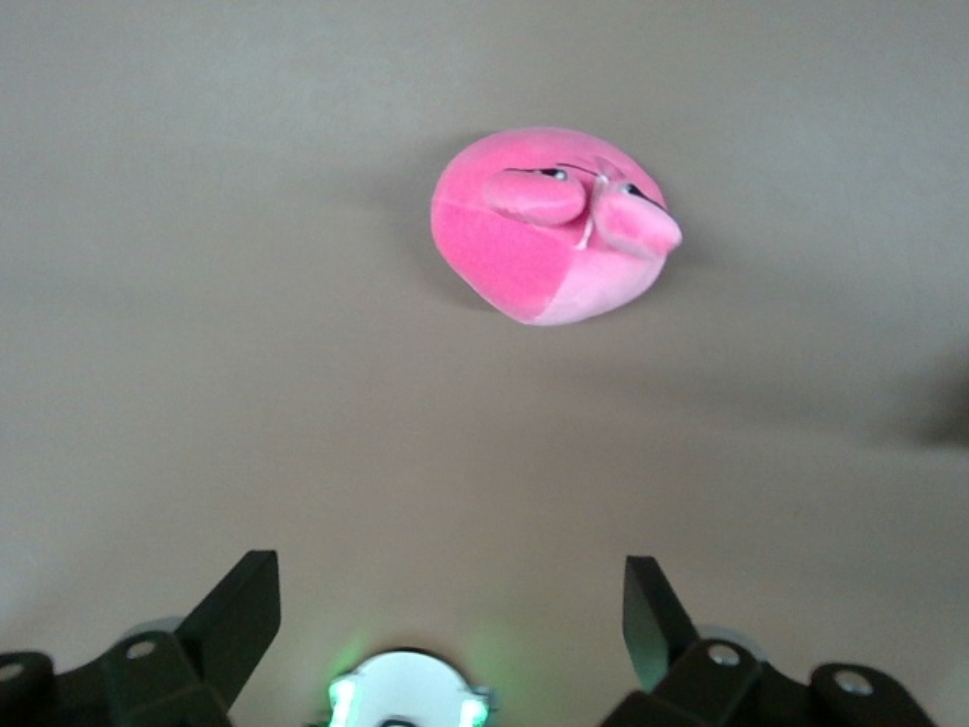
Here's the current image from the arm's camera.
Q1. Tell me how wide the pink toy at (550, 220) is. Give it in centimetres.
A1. 16.0

